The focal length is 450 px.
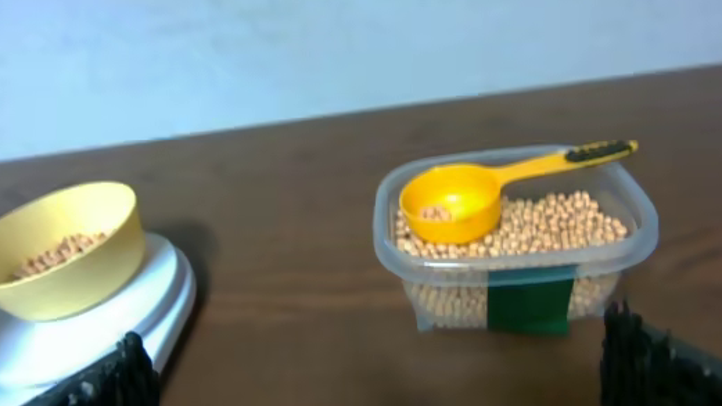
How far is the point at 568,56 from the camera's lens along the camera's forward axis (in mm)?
545

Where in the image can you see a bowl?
(56, 257)

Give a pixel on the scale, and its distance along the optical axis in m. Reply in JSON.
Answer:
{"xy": [63, 348], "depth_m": 0.279}

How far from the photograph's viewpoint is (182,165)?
55.7 cm

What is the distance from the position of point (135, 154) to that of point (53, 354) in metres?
0.386

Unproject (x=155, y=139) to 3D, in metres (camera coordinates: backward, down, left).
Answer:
(-0.639, -0.090, 0.291)

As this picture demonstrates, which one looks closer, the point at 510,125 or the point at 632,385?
the point at 632,385

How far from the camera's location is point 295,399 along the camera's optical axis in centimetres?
26.7

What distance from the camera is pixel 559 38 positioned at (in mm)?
533

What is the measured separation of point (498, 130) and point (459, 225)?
0.855 feet

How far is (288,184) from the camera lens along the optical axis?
0.475 metres

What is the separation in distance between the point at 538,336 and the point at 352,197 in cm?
21.7

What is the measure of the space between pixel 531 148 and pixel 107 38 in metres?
0.526

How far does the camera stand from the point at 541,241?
0.274 meters

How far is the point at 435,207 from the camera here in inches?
12.12

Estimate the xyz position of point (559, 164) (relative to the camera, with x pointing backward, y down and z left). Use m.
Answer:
(-0.288, -0.025, -0.127)

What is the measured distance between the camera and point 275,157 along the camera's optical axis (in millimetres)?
532

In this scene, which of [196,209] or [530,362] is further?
[196,209]

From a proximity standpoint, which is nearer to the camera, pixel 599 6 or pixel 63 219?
pixel 63 219

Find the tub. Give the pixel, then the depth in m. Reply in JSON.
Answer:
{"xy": [391, 248], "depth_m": 0.254}
